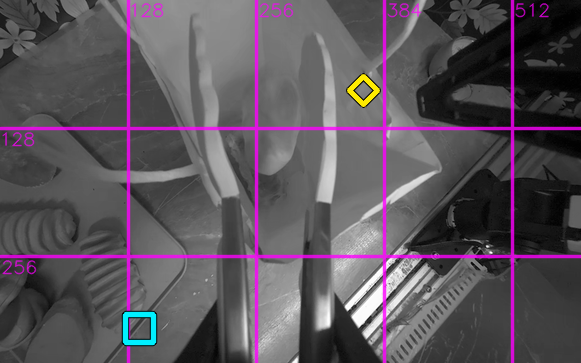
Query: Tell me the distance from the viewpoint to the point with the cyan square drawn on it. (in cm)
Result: Roughly 32.9 cm from the viewpoint.
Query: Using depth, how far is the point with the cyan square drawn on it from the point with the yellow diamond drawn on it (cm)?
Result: approx 44.5 cm
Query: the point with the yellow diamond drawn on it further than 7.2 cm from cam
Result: yes
